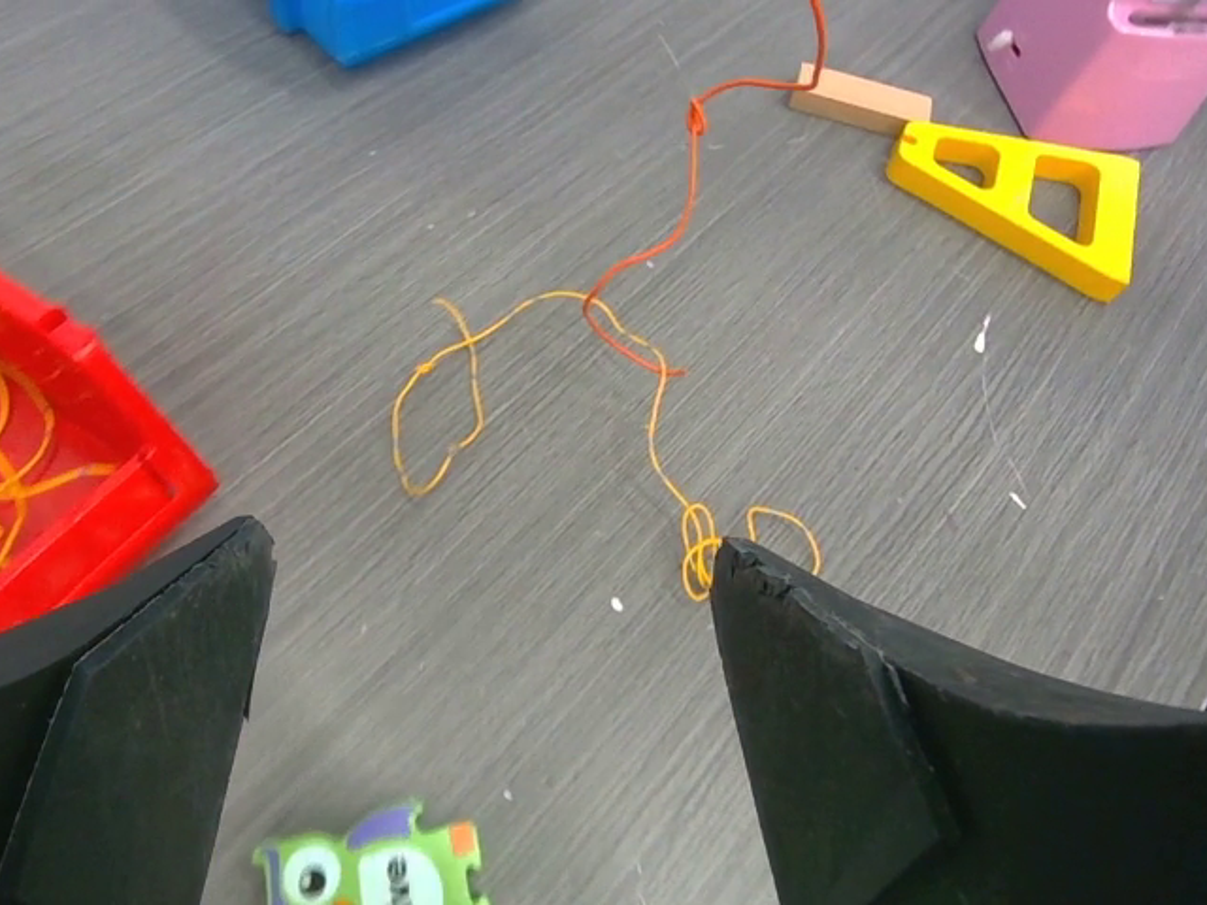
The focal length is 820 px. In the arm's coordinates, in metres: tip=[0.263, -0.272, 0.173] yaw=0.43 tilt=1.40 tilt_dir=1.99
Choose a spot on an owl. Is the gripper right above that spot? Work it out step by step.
Owl: at (398, 866)
Where the gripper would land: (471, 737)
Error right in the picture ~ -0.021 m
Error up in the picture ~ -0.042 m
Picture right, in the arm's axes = (cos(yaw), sin(yaw)) = (cos(0.43), sin(0.43)) = (0.909, 0.417)
Picture up, in the arm's axes = (-sin(yaw), cos(yaw)) = (-0.417, 0.909)
Move = error right * picture right + error up * picture up = -0.021 * (0.909, 0.417) + (-0.042) * (-0.417, 0.909) = (-0.002, -0.047) m
Goal = tip + move = (0.263, -0.272) + (-0.002, -0.047) = (0.261, -0.319) m
Length of the move = sqrt((-0.002)**2 + (-0.047)**2) = 0.047 m
Lined up (within 0.02 m)? 0.047 >= 0.02, so no
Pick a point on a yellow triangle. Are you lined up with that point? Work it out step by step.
Yellow triangle: at (1087, 263)
Where the gripper would land: (471, 737)
Error right in the picture ~ 0.301 m
Error up in the picture ~ 0.224 m
Picture right, in the arm's axes = (cos(yaw), sin(yaw)) = (cos(0.43), sin(0.43)) = (0.909, 0.417)
Picture up, in the arm's axes = (-sin(yaw), cos(yaw)) = (-0.417, 0.909)
Move = error right * picture right + error up * picture up = 0.301 * (0.909, 0.417) + 0.224 * (-0.417, 0.909) = (0.180, 0.329) m
Goal = tip + move = (0.263, -0.272) + (0.180, 0.329) = (0.443, 0.057) m
Length of the move = sqrt(0.180**2 + 0.329**2) = 0.375 m
Lined up (within 0.02 m)? 0.375 >= 0.02, so no
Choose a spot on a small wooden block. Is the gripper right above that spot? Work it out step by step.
Small wooden block: at (870, 104)
Where the gripper would land: (471, 737)
Error right in the picture ~ 0.214 m
Error up in the picture ~ 0.333 m
Picture right, in the arm's axes = (cos(yaw), sin(yaw)) = (cos(0.43), sin(0.43)) = (0.909, 0.417)
Picture up, in the arm's axes = (-sin(yaw), cos(yaw)) = (-0.417, 0.909)
Move = error right * picture right + error up * picture up = 0.214 * (0.909, 0.417) + 0.333 * (-0.417, 0.909) = (0.056, 0.392) m
Goal = tip + move = (0.263, -0.272) + (0.056, 0.392) = (0.319, 0.120) m
Length of the move = sqrt(0.056**2 + 0.392**2) = 0.396 m
Lined up (within 0.02 m)? 0.396 >= 0.02, so no
